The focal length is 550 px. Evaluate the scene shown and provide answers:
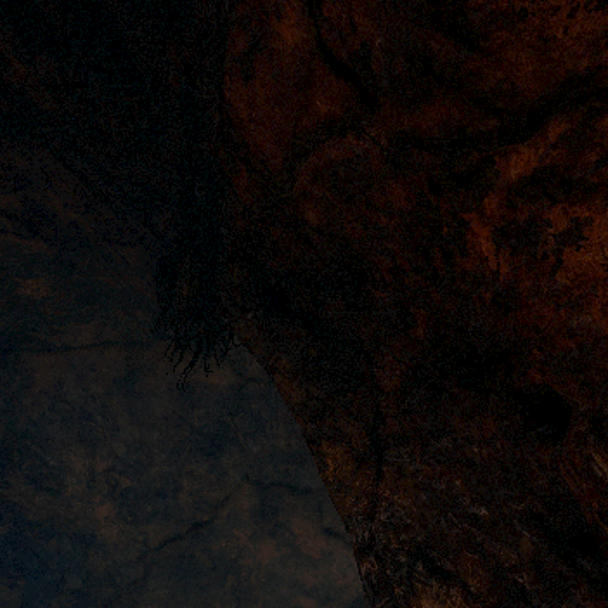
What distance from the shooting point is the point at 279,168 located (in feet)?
5.98

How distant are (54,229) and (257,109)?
173 inches

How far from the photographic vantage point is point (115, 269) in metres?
6.30

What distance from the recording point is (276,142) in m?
1.78

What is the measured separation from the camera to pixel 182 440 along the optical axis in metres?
7.93

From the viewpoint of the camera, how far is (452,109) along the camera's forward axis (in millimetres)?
1103

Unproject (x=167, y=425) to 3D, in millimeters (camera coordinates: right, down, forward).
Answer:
(-1836, 1691, 7838)

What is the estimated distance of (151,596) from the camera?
7092 millimetres

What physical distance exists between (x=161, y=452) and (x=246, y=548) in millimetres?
1762

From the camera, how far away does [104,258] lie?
20.1 ft

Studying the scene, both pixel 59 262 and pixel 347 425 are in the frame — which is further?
pixel 59 262

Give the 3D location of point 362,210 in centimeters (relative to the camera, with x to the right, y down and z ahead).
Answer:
(17, -26, 157)

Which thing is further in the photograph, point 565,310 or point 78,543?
point 78,543

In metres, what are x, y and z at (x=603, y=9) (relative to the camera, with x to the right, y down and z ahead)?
(0.49, -0.48, 0.88)

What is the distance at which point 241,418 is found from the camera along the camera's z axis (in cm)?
829

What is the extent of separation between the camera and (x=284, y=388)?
3192 mm

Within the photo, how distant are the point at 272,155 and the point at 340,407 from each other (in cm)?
160

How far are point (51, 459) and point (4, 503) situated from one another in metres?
0.71

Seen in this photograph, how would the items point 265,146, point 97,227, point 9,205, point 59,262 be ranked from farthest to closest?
point 59,262
point 97,227
point 9,205
point 265,146

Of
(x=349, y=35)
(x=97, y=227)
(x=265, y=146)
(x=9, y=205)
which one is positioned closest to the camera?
(x=349, y=35)

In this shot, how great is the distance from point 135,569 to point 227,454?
1815 mm

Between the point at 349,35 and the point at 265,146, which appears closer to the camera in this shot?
the point at 349,35

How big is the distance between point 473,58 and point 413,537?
2255 millimetres
